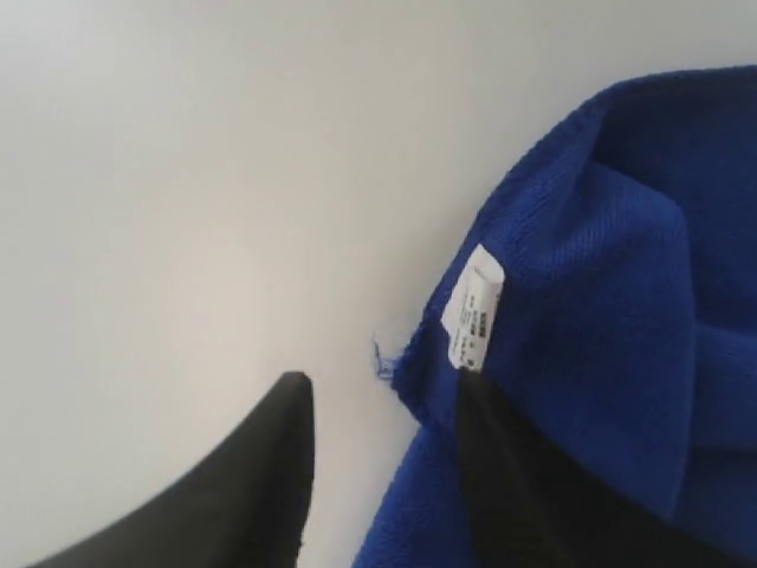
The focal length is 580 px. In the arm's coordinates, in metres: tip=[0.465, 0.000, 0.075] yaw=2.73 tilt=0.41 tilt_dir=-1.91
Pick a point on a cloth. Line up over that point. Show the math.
Cloth: pixel (619, 230)
Going straight down, the gripper lands at: (387, 369)
Gap right in the image ≈ 0.062 m
Gap up in the image ≈ 0.041 m
Image right, in the arm's axes = (cos(yaw), sin(yaw)) = (cos(2.73), sin(2.73)) = (-0.916, 0.400)
Image up, in the arm's axes = (-sin(yaw), cos(yaw)) = (-0.400, -0.916)
Move = gap right × image right + gap up × image up = 0.062 × (-0.916, 0.400) + 0.041 × (-0.400, -0.916) = (-0.073, -0.013) m
Goal = tip + move = (0.465, 0.000) + (-0.073, -0.013) = (0.392, -0.013) m
Distance to move = √((-0.073)² + (-0.013)²) = 0.074 m
Lined up to begin with (within 0.02 m)? 0.074 ≥ 0.02, so no
